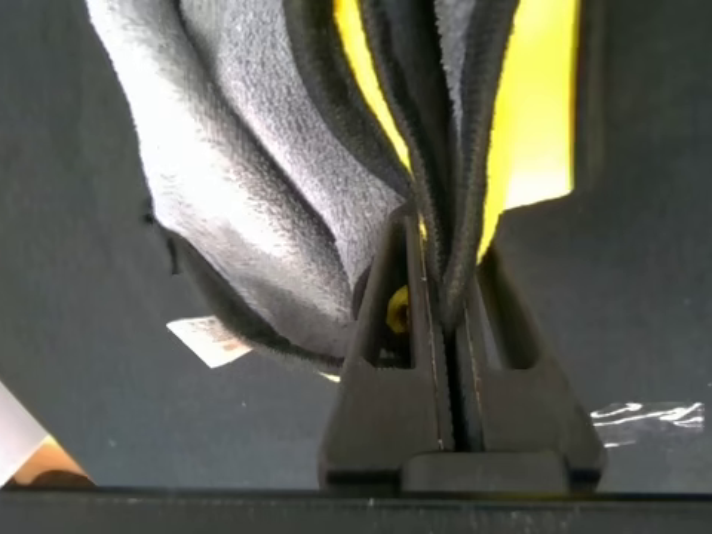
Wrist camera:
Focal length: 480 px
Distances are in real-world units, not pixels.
distance from point column 666, row 436 to point column 671, row 465 is roughly 2.4 cm
Point column 37, row 37 is at a depth of 23.4 cm.
For point column 671, row 465 versus point column 180, row 381, the deeper object is point column 180, row 381.
From where the picture was taken, point column 91, row 131 is about 25.3 cm away.
The range from the camera to point column 644, row 457 is 26.7 cm.
Point column 68, row 396 and point column 644, row 457 are 39.2 cm apart.
Measured from the camera, point column 68, row 396 is 36.6 cm away.
From where the picture was taken, point column 666, row 436 is about 25.7 cm away.
